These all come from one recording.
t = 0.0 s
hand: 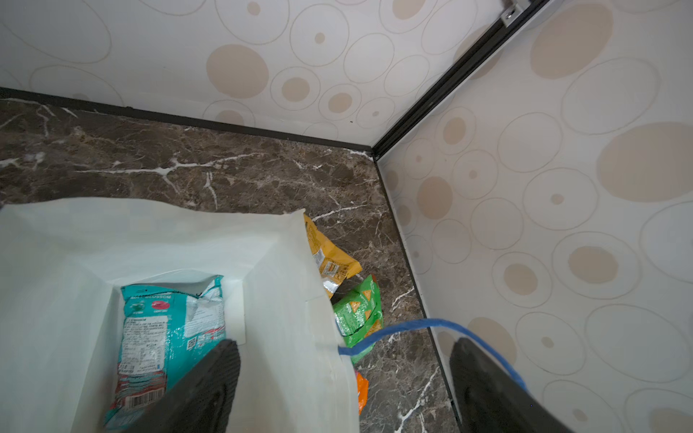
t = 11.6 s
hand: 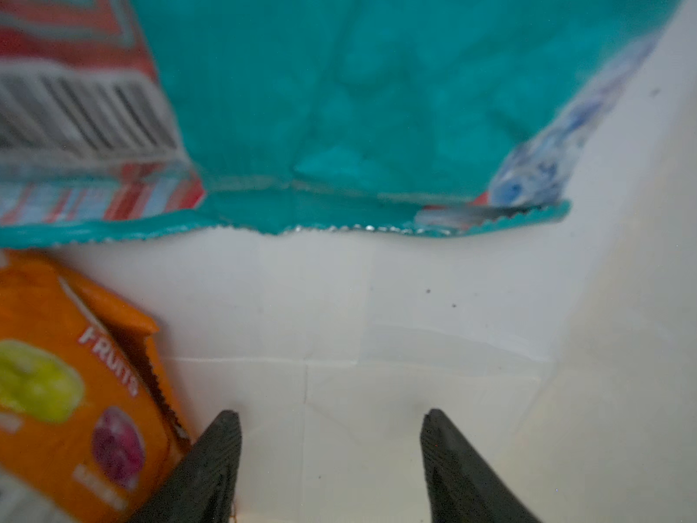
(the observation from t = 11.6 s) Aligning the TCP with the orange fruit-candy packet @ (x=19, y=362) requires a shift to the left.
